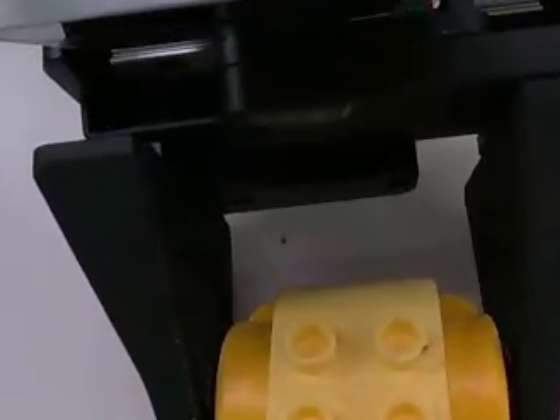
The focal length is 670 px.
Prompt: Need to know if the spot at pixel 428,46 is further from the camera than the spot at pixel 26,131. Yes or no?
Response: no

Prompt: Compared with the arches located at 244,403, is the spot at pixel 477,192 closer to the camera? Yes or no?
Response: no

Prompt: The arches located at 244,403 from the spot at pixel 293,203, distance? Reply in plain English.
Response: The real-world distance between the arches located at 244,403 and the spot at pixel 293,203 is approximately 5.0 cm.

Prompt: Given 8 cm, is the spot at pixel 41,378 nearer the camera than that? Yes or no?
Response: no

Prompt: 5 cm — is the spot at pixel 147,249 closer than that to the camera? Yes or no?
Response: no

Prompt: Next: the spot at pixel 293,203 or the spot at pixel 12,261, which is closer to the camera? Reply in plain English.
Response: Depth-wise, of the spot at pixel 293,203 and the spot at pixel 12,261, the nearer is the spot at pixel 293,203.

